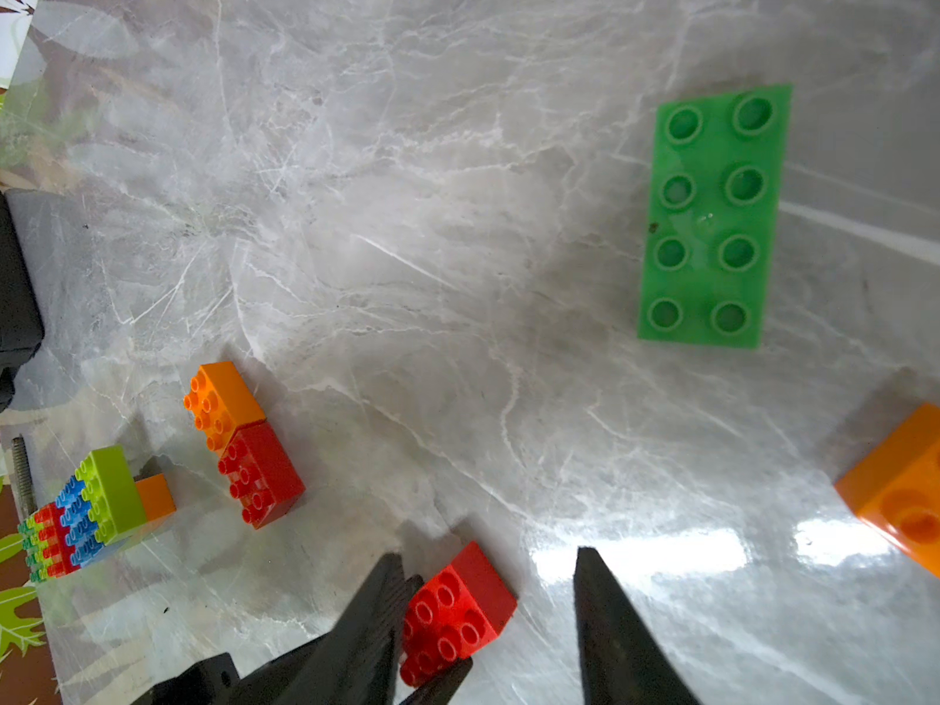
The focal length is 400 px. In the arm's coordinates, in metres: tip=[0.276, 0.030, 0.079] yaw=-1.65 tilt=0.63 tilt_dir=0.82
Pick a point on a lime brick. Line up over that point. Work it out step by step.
Lime brick: pixel (719, 138)
Spot straight below the gripper: (570, 472)
Error right in the picture ≈ 0.046 m
Error up in the picture ≈ 0.103 m
Picture right, in the arm's axes = (cos(yaw), sin(yaw)) = (cos(-1.65), sin(-1.65)) = (-0.079, -0.997)
Picture up, in the arm's axes = (-sin(yaw), cos(yaw)) = (0.997, -0.079)
Move = error right · picture right + error up · picture up = 0.046 · (-0.079, -0.997) + 0.103 · (0.997, -0.079) = (0.099, -0.054) m
Goal = tip + move = (0.276, 0.030) + (0.099, -0.054) = (0.375, -0.024) m
Length of the move = √(0.099² + (-0.054)²) = 0.113 m
Lined up before the move (within 0.02 m)? 0.113 ≥ 0.02, so no
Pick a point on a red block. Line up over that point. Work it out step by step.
Red block: pixel (257, 466)
Spot straight below the gripper: (570, 472)
Error right in the picture ≈ -0.179 m
Error up in the picture ≈ -0.024 m
Picture right, in the arm's axes = (cos(yaw), sin(yaw)) = (cos(-1.65), sin(-1.65)) = (-0.079, -0.997)
Picture up, in the arm's axes = (-sin(yaw), cos(yaw)) = (0.997, -0.079)
Move = error right · picture right + error up · picture up = -0.179 · (-0.079, -0.997) + (-0.024) · (0.997, -0.079) = (-0.010, 0.180) m
Goal = tip + move = (0.276, 0.030) + (-0.010, 0.180) = (0.266, 0.210) m
Length of the move = √((-0.010)² + 0.180²) = 0.180 m
Lined up before the move (within 0.02 m)? 0.180 ≥ 0.02, so no
